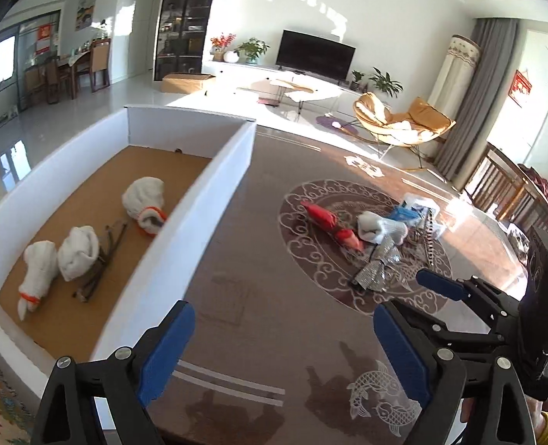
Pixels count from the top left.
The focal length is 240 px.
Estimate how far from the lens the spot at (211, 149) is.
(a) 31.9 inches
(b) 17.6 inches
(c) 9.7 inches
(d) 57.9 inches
b
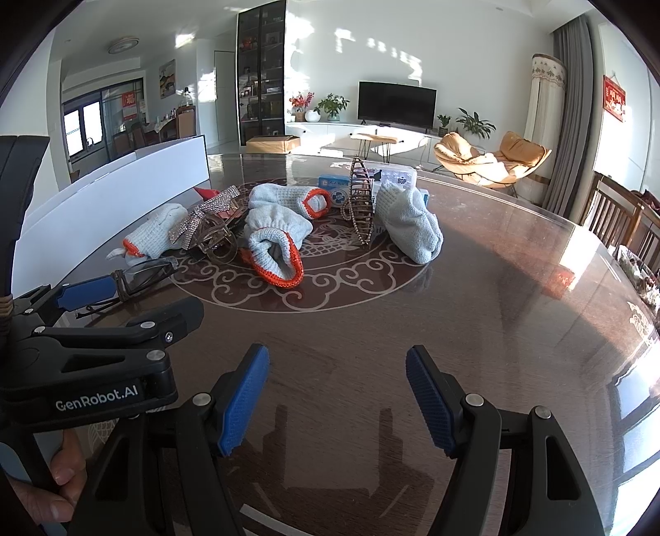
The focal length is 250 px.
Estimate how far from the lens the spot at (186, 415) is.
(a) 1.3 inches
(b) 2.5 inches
b
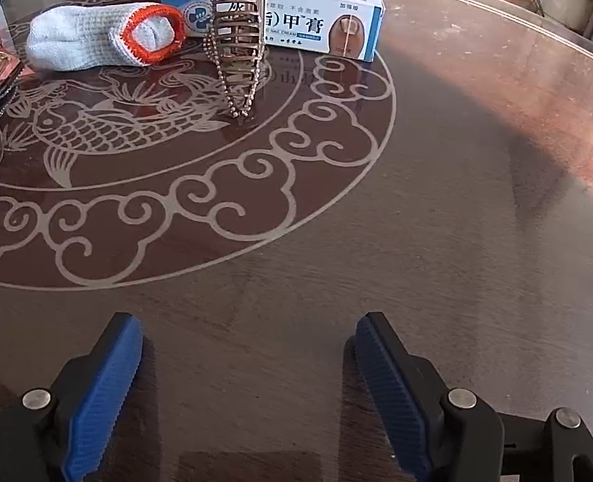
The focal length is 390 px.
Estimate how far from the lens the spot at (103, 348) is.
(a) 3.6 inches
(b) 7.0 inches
a
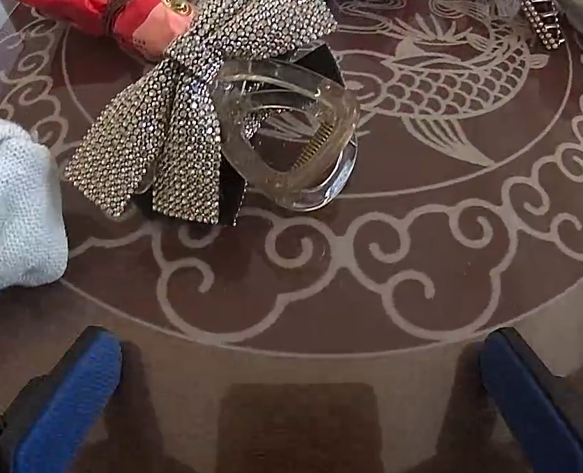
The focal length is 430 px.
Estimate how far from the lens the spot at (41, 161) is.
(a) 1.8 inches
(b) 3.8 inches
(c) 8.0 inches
b
